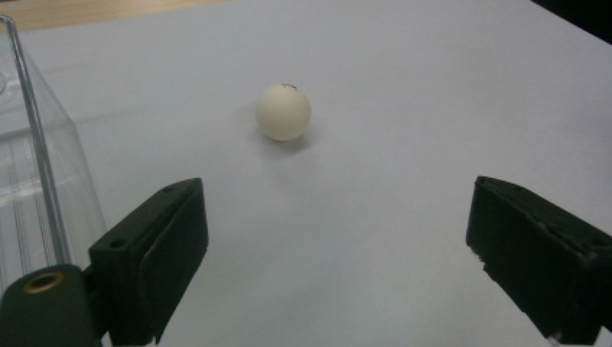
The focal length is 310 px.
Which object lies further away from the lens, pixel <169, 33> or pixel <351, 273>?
pixel <169, 33>
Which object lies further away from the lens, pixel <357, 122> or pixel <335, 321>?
pixel <357, 122>
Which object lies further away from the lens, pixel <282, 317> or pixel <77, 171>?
pixel <77, 171>
